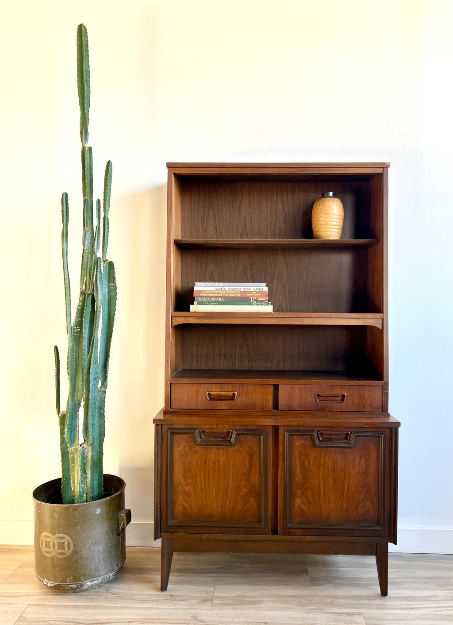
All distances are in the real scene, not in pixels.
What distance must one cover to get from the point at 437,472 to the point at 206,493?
3.89 ft

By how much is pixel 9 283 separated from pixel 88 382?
797mm

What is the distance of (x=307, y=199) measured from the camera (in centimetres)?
215

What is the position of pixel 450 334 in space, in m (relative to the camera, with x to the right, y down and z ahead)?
(1.11, 0.11, 2.16)

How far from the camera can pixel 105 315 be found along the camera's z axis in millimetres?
1945

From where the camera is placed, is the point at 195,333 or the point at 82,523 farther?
the point at 195,333

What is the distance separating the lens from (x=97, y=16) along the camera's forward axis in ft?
7.20

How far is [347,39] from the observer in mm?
2154

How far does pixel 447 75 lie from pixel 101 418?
2307 millimetres

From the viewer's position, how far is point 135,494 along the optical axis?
221 centimetres

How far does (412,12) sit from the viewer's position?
2135 mm

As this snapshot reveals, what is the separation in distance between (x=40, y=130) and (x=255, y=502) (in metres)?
2.05

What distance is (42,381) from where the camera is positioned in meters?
2.23

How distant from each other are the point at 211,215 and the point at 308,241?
0.55 meters

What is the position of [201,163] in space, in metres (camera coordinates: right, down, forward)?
(-0.11, -0.64, 1.88)

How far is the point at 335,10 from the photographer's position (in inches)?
84.9

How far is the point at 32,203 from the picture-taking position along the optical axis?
7.25ft

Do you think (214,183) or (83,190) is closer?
(83,190)

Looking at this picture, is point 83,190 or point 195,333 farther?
point 195,333

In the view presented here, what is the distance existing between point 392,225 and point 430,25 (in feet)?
3.26

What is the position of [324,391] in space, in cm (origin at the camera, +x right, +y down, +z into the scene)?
(42, 34, 185)
